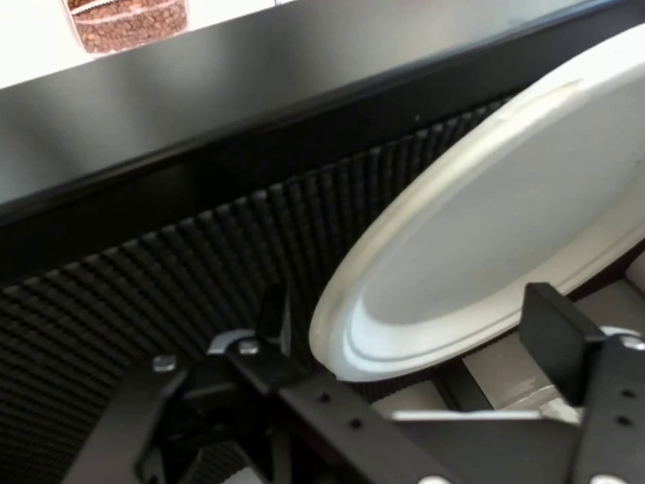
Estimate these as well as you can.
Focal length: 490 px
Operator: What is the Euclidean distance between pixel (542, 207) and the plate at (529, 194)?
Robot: Roughly 2.0cm
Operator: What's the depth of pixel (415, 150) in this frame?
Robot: Roughly 15.7cm
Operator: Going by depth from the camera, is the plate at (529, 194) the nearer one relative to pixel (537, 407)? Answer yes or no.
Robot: Yes
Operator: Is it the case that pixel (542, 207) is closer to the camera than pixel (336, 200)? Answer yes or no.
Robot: No
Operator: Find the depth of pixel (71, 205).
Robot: Roughly 11.6cm
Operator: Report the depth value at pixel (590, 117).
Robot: Roughly 16.9cm
